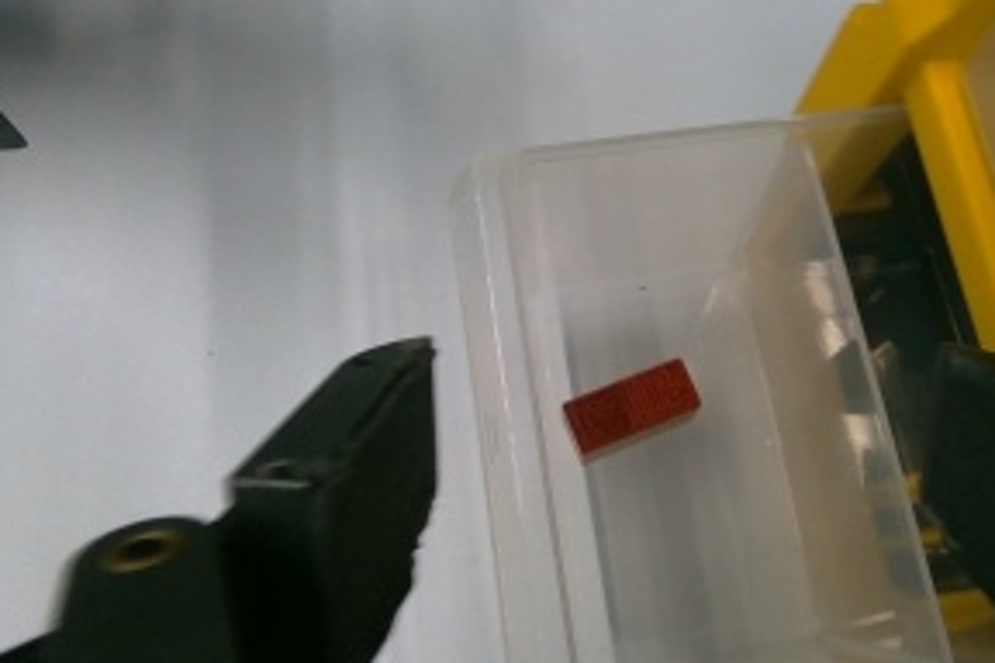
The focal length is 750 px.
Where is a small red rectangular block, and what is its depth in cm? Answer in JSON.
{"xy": [630, 405], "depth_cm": 20.1}
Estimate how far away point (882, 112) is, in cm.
16.4
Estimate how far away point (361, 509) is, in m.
0.076
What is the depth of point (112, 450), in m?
0.233
